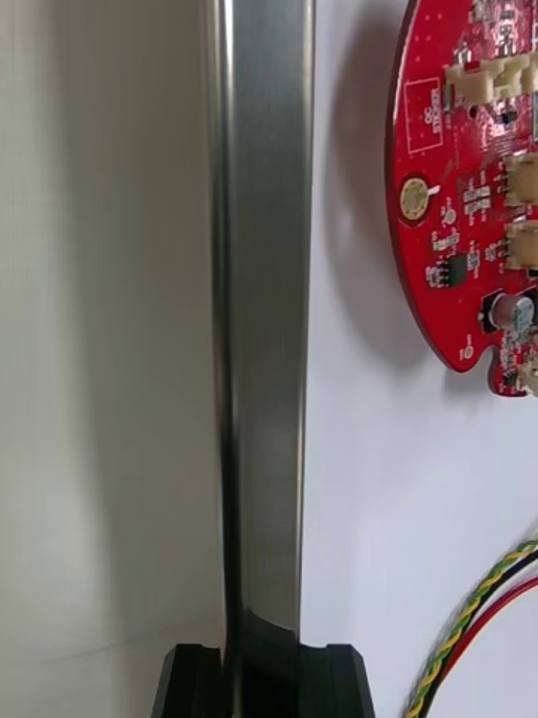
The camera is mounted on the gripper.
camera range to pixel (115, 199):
101 mm.
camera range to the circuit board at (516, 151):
126 mm.
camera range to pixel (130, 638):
130 mm.
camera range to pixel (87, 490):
115 mm.
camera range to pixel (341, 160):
118 mm.
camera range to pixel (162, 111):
100 mm.
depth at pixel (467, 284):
129 mm.
